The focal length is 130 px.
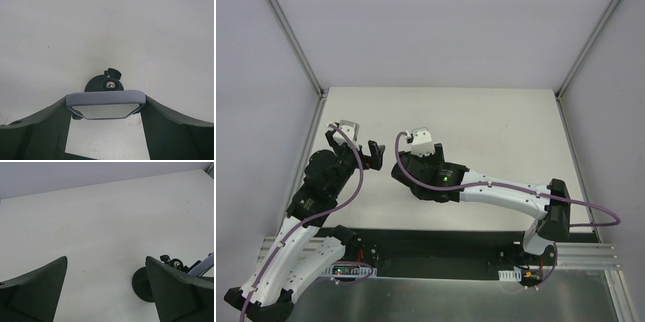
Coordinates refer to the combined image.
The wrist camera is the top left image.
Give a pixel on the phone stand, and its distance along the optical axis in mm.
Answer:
(97,86), 361 mm

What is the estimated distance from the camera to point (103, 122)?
35.4 centimetres

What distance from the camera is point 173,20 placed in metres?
0.429

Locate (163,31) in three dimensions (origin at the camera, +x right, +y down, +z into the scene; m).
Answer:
(0.181, -0.165, 0.420)

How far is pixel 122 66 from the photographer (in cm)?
38.8

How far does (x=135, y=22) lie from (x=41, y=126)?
42.7cm

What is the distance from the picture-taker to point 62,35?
39.5cm

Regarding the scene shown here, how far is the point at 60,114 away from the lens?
0.106 m

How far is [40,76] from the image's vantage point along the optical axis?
0.368m

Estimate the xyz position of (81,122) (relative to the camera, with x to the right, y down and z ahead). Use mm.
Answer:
(-71, 110, 350)

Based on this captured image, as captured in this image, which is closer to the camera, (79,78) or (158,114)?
(158,114)

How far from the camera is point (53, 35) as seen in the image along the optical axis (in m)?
0.393

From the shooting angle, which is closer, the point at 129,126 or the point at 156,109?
the point at 156,109

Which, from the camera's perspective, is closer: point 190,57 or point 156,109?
point 156,109

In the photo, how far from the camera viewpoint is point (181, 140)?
63mm

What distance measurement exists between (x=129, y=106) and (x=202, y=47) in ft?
1.407

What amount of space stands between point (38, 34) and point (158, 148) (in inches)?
16.92

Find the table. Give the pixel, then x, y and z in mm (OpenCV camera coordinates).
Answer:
(107, 33), at (-1, -151, 405)

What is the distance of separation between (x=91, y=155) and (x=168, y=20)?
476 mm
